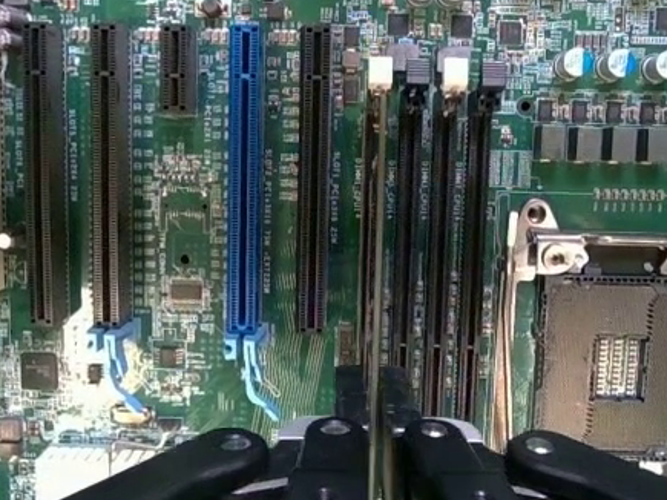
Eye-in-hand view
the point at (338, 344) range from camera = 7 inches.
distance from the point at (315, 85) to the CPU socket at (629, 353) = 5 inches.
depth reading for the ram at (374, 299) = 7 inches.
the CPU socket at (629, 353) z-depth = 7 inches.
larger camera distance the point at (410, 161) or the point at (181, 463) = The point at (410, 161).
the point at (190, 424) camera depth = 8 inches.
